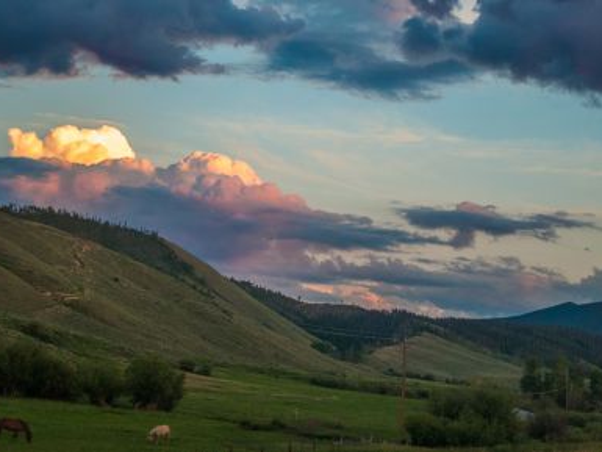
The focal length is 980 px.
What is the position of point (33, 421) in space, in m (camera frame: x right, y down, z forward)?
(-21.53, 15.73, 77.64)

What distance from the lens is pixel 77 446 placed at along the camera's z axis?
6433 cm

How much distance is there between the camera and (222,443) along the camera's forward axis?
254 ft

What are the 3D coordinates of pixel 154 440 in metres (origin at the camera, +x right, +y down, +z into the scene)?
(-11.19, 16.28, 73.78)

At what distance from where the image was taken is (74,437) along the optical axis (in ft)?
231

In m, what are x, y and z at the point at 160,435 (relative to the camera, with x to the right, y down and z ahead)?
(-10.88, 16.18, 74.98)

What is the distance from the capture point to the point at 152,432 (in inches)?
2912

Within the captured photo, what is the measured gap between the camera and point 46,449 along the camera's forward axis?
6169 cm

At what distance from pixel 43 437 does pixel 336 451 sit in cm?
2262

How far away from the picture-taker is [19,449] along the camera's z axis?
59.8 meters

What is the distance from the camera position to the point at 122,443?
231ft

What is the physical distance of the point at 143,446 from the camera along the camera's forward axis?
227 feet

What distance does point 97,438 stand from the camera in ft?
233
